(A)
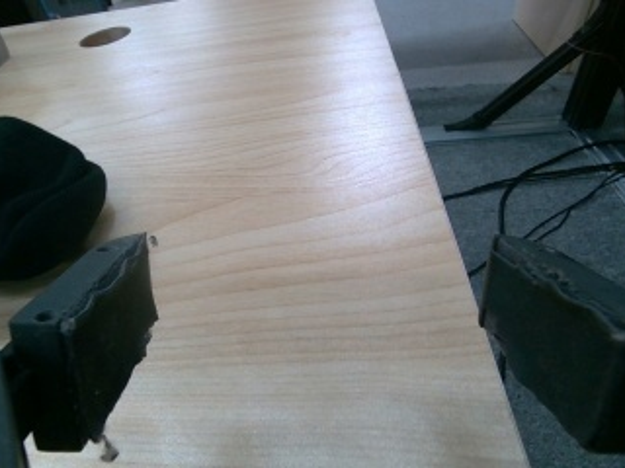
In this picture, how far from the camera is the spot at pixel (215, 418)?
12.2 centimetres
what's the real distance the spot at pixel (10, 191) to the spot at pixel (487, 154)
123.5 centimetres
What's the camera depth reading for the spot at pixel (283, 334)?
14.0 centimetres
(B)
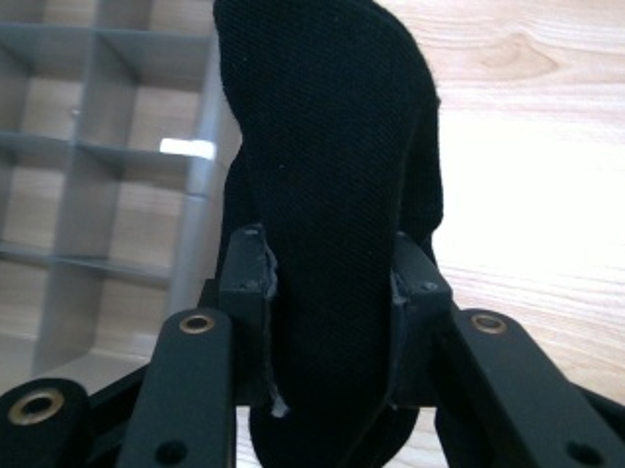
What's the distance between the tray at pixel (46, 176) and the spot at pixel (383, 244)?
25.0 centimetres
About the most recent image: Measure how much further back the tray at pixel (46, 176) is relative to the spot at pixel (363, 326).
16.8 centimetres
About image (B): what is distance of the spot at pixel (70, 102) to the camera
25.2 centimetres
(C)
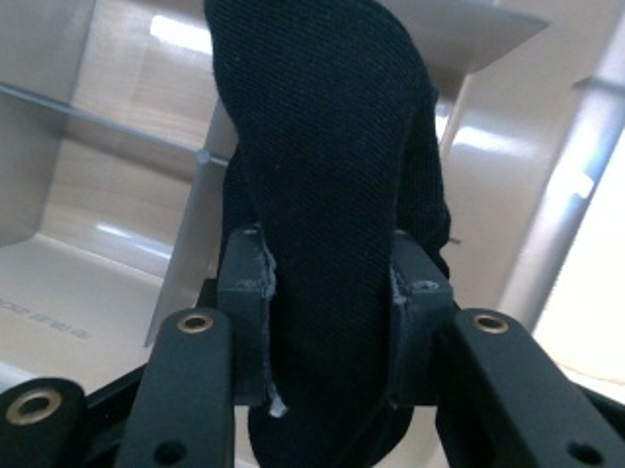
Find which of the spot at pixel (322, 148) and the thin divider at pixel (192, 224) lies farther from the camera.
the thin divider at pixel (192, 224)
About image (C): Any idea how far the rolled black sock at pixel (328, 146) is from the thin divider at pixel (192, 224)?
4.7 centimetres
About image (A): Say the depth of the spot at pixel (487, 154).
122.1 centimetres
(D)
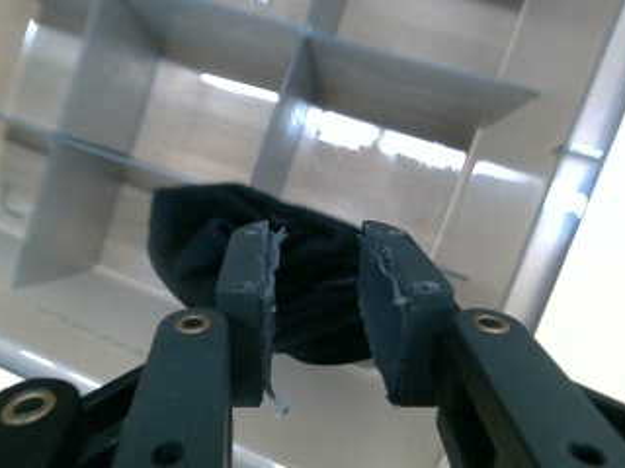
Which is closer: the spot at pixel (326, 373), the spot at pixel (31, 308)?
the spot at pixel (31, 308)
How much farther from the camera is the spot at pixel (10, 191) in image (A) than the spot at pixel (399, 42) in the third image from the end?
9.7 centimetres
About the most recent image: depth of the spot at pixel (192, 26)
16.2 centimetres
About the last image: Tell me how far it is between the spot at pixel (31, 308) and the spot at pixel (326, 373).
11.6 centimetres
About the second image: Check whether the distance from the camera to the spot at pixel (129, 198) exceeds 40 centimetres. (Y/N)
N
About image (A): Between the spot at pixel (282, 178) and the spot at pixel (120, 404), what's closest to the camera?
the spot at pixel (120, 404)
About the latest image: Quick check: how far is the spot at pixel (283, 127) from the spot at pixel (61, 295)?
10.9 centimetres
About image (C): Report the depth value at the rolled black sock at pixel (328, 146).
7.2 centimetres
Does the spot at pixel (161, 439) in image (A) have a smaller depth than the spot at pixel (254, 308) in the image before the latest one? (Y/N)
N
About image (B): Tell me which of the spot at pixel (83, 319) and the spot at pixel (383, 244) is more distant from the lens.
the spot at pixel (83, 319)
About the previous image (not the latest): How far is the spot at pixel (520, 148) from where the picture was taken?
10.1 centimetres
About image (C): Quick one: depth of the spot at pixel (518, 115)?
11.0 centimetres
